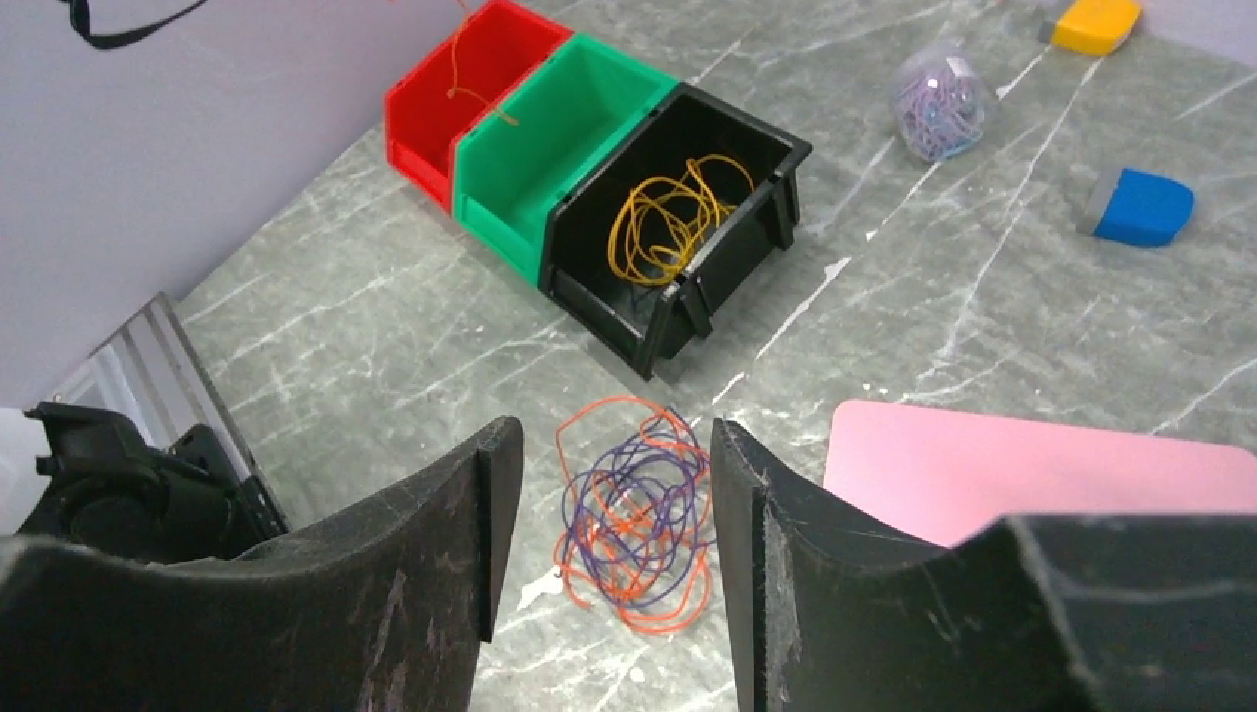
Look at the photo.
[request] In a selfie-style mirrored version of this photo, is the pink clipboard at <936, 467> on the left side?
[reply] yes
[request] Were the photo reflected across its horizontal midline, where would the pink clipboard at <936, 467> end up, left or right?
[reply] right
